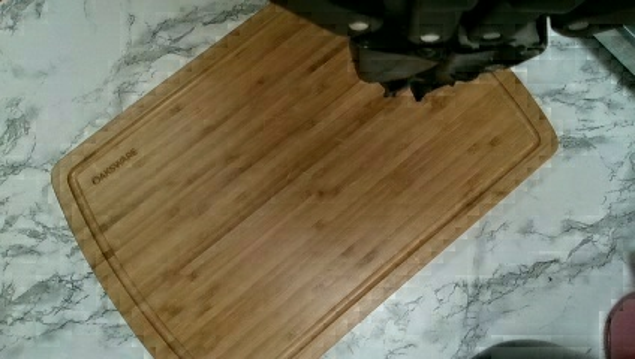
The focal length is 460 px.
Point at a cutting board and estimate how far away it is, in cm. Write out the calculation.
Position in the image: (300, 202)
Endpoints: (208, 50), (392, 294)
Size in pixels = √((392 - 208)² + (294 - 50)²) = 306 px
Actual size ≈ 29.7 cm
Distance from the camera = focal length × actual size / size in pixels = 460 × 29.7 / 306 = 44.6 cm
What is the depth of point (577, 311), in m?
0.419
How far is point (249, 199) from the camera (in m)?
0.432
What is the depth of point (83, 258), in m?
0.433
